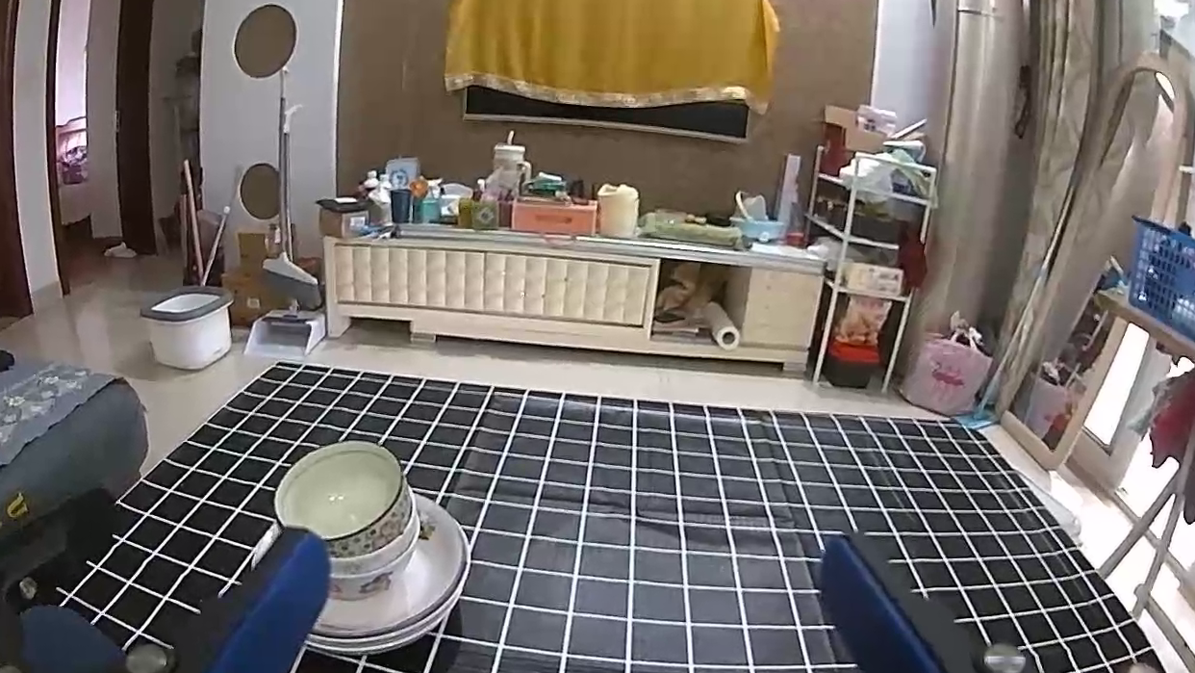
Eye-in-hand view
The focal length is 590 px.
Question: Would it be wrong to call the bowl seen at (349, 493) the larger one compared with the long cream sideboard seen at (472, 285)?
Answer: yes

Question: True or false: the bowl seen at (349, 493) is not larger than the long cream sideboard seen at (472, 285) in real life?
Answer: true

